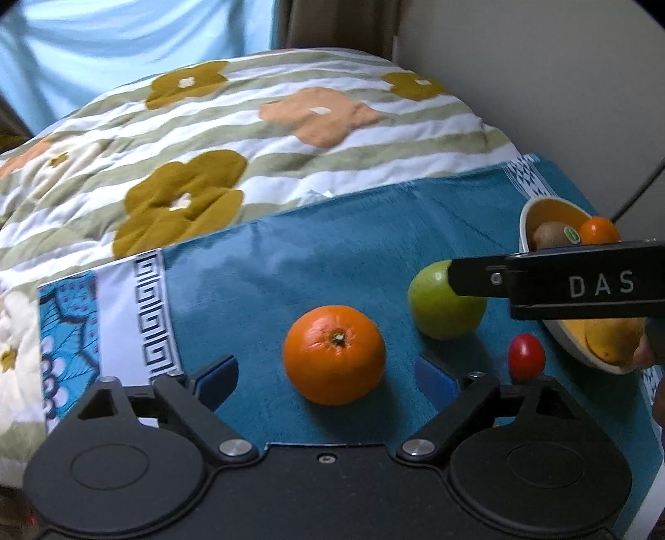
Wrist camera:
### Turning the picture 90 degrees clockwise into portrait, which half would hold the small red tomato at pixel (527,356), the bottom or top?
bottom

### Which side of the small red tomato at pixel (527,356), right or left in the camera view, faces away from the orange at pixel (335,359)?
right

